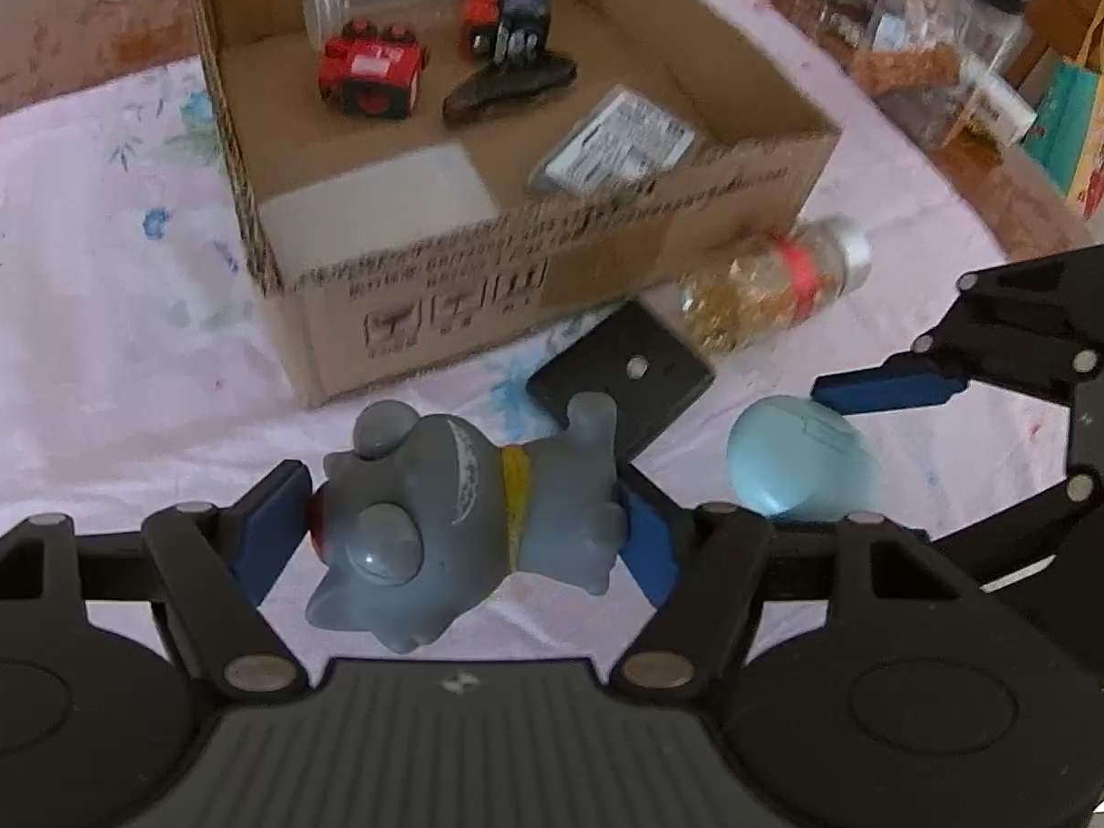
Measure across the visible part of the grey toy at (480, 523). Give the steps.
True size ≈ 6.3 cm
Edges: (311, 529), (626, 518)
Apparent size = √((626 - 311)² + (529 - 518)²) = 315 px
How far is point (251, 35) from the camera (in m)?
0.37
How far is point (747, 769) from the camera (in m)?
0.04
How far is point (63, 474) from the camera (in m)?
0.23
